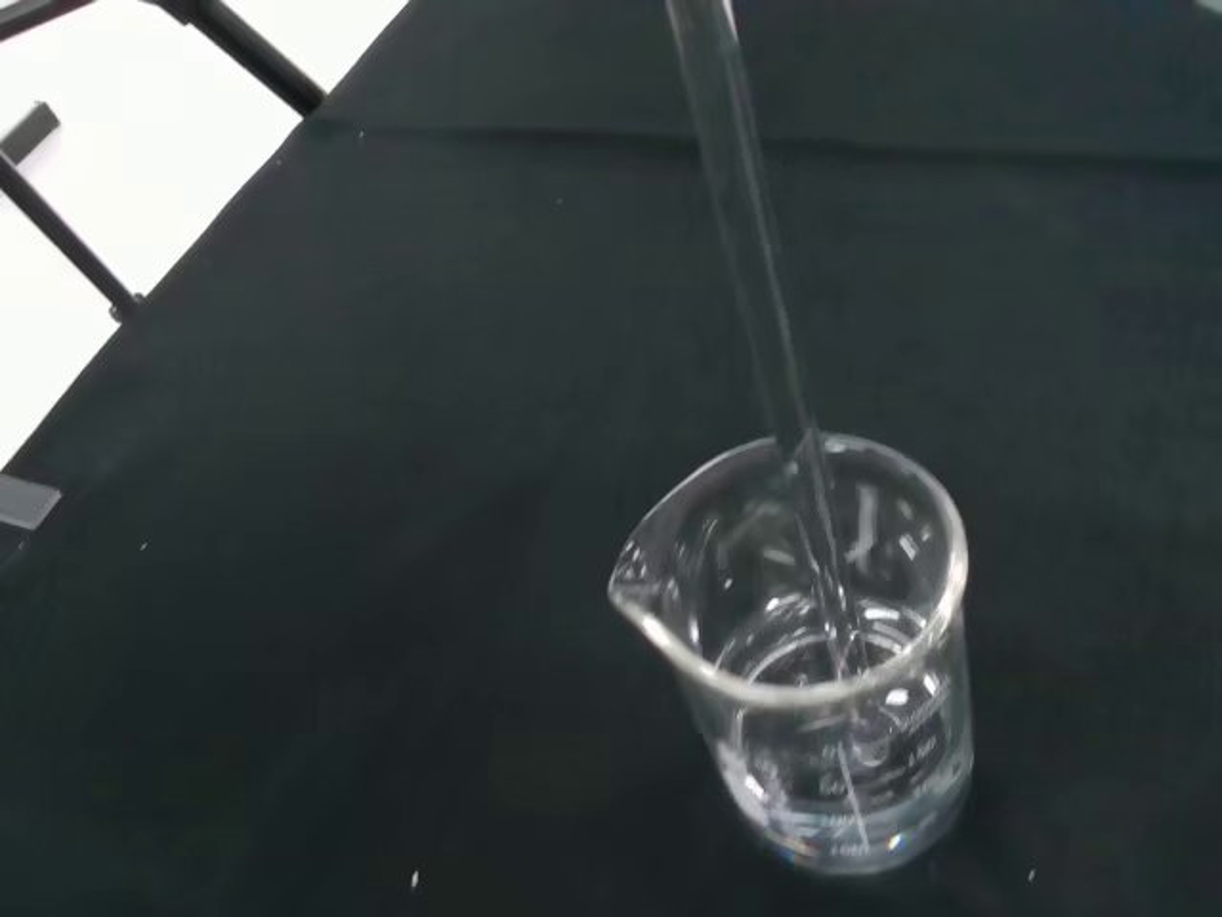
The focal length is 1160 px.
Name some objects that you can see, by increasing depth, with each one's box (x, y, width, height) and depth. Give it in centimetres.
clear glass beaker: [609, 436, 363, 437]; 24.8 cm
gray plastic piece: [0, 474, 61, 57]; 46.3 cm

